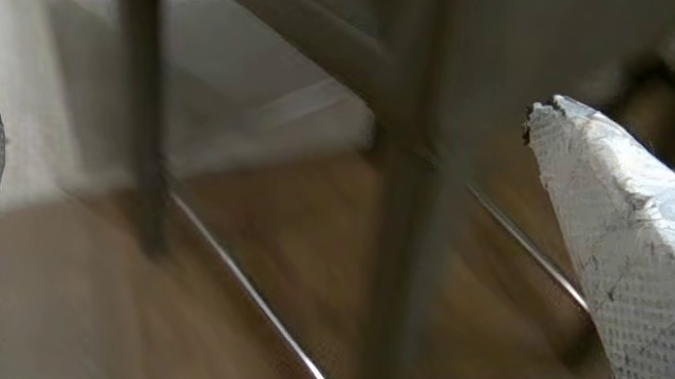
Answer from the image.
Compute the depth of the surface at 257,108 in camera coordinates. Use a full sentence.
From the lens, the surface at 257,108 is about 119.6 centimeters away.

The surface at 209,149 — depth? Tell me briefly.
The surface at 209,149 sits 111.4 centimeters from the camera.

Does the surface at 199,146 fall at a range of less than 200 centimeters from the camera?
Yep.

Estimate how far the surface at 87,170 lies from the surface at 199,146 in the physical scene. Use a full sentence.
In the real scene, the surface at 199,146 and the surface at 87,170 are separated by 19.2 centimeters, point to point.

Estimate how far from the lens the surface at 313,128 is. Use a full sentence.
Along the camera's viewing axis, the surface at 313,128 is 117.3 centimeters out.

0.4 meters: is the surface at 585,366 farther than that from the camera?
Yep.

